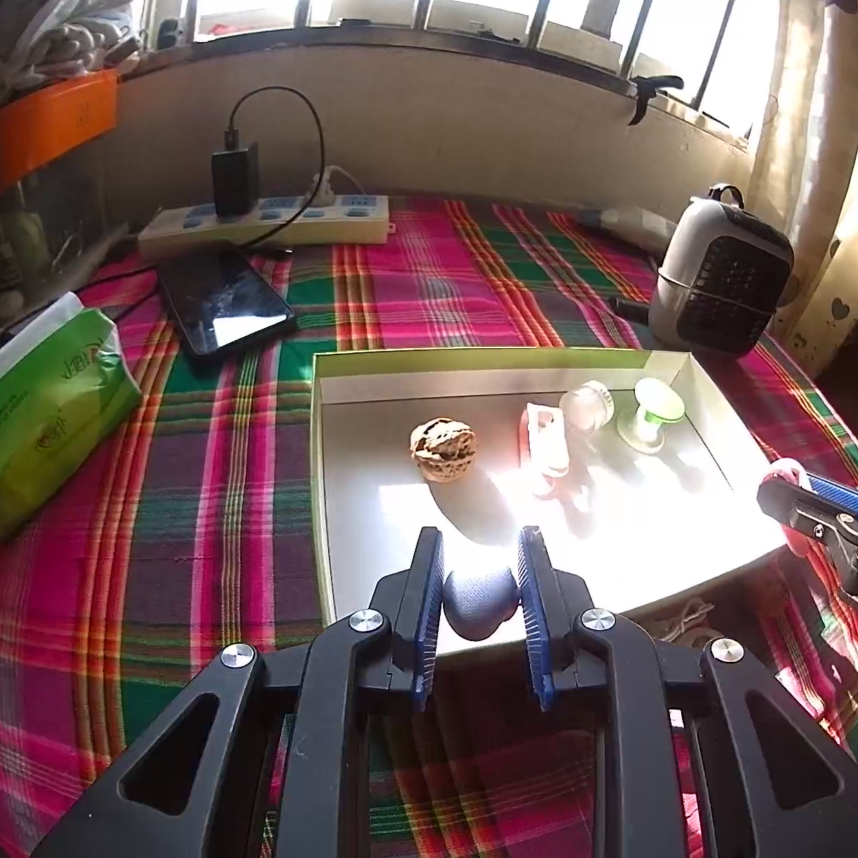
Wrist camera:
**need width of the walnut
(1) 3.0 cm
(2) 1.5 cm**
1

**Guess how far the power strip is from the lens.
(1) 106.4 cm
(2) 34.1 cm
(3) 60.2 cm**
2

**Given the dark phone at (224, 310) and the walnut, return the one closer to the camera.
(1) the dark phone
(2) the walnut**
2

